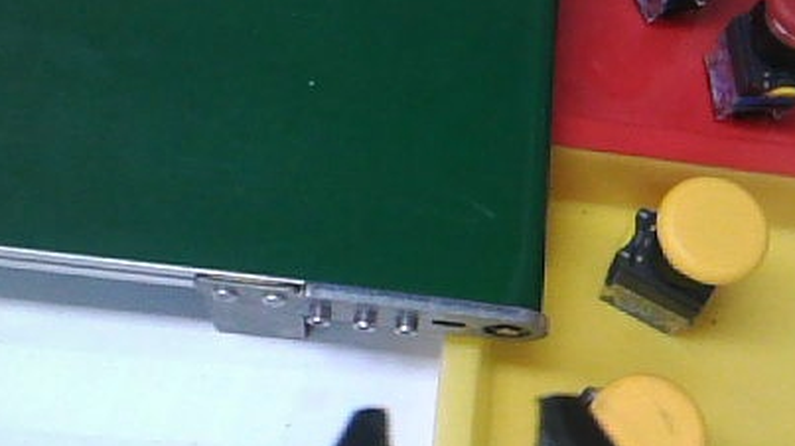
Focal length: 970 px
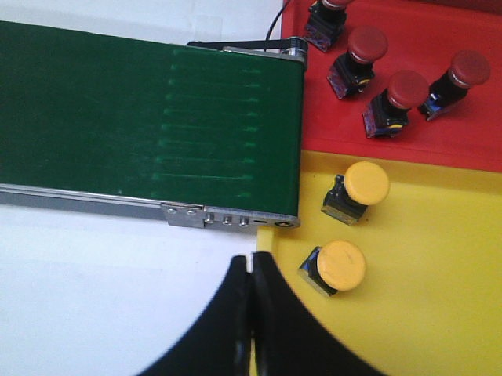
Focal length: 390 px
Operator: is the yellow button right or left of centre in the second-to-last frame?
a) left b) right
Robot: b) right
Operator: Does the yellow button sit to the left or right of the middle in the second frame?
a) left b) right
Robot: b) right
